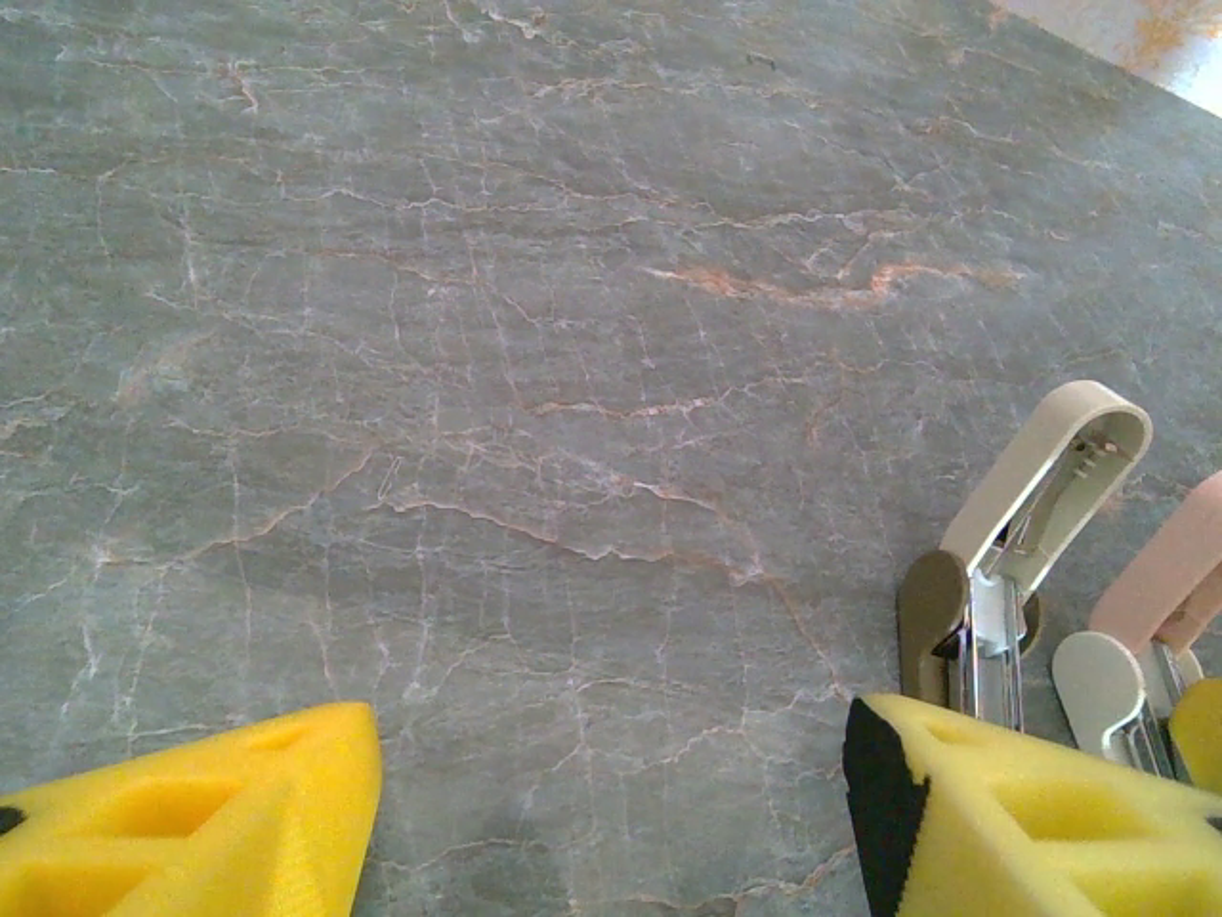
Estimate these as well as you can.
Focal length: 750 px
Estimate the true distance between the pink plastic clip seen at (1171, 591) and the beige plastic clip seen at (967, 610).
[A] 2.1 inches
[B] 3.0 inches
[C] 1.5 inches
[A] 2.1 inches
